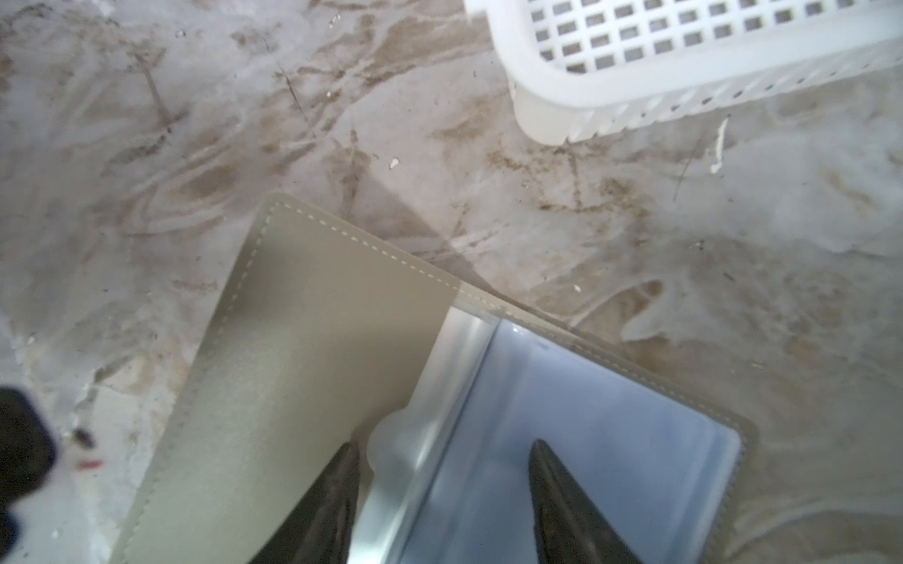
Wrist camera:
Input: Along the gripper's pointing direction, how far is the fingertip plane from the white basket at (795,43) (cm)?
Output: 2
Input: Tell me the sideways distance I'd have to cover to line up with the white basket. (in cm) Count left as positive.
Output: -7
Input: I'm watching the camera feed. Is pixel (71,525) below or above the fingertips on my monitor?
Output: below
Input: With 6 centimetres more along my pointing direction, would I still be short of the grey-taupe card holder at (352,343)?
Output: no
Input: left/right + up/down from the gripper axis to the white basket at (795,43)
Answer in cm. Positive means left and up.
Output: [-7, 10]
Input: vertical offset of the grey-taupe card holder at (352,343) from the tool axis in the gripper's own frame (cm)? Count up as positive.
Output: 2
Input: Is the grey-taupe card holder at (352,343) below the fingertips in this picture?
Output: no
